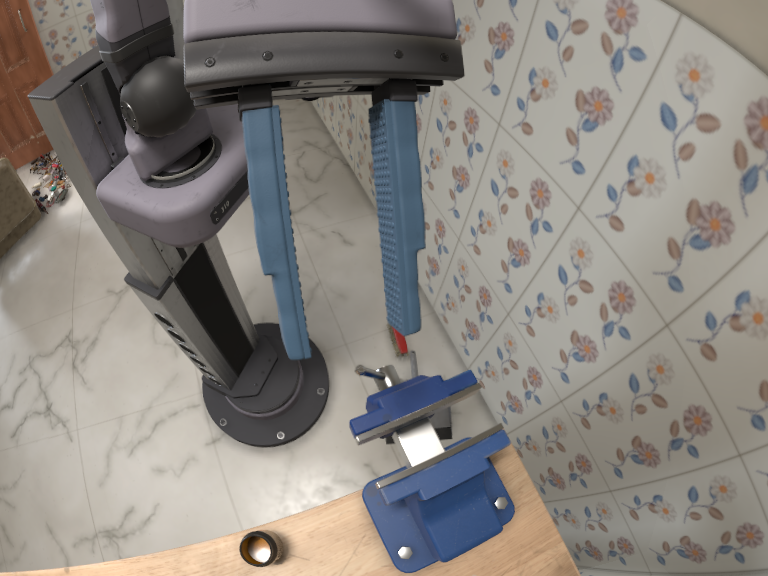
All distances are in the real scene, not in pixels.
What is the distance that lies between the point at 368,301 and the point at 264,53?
1.486 metres

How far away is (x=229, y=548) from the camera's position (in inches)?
14.89

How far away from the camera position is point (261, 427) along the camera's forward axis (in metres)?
1.245

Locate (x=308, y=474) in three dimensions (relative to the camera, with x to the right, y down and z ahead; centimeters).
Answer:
(-25.9, 64.1, 121.6)

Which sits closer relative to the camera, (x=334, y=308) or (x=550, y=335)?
(x=550, y=335)

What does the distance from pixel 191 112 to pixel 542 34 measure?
0.671 metres

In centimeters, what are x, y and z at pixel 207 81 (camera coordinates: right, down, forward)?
(-7.1, -8.3, 13.0)

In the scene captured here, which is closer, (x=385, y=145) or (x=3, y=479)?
(x=385, y=145)

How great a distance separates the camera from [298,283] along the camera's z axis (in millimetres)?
175

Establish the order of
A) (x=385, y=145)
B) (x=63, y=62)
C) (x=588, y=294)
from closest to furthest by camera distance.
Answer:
1. (x=385, y=145)
2. (x=588, y=294)
3. (x=63, y=62)

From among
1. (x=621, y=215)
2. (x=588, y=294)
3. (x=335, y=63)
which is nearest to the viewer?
(x=335, y=63)

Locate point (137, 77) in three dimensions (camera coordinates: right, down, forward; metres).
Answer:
(-0.289, -0.247, 0.345)

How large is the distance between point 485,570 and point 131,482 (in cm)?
132.5

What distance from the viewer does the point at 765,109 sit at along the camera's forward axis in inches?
11.90

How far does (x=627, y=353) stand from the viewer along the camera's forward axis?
70.4 centimetres

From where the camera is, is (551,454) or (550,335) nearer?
(550,335)

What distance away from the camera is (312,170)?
2.029 m

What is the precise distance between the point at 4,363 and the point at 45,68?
1923 mm

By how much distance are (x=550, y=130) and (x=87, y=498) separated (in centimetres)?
188.9

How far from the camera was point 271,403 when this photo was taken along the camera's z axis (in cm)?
120.6

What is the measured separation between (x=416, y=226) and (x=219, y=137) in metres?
0.461

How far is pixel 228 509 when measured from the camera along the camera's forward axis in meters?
1.112

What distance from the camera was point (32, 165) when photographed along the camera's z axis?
1983mm
